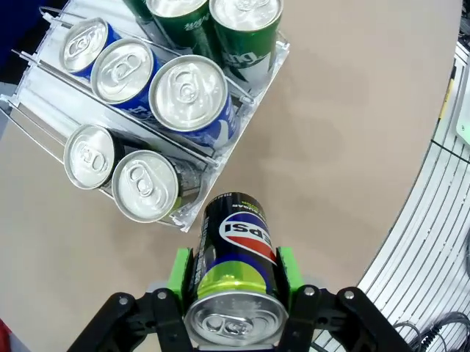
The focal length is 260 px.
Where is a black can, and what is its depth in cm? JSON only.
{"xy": [236, 309], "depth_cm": 10.3}
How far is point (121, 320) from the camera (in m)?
0.089
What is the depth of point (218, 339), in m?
0.107
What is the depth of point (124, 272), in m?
0.315
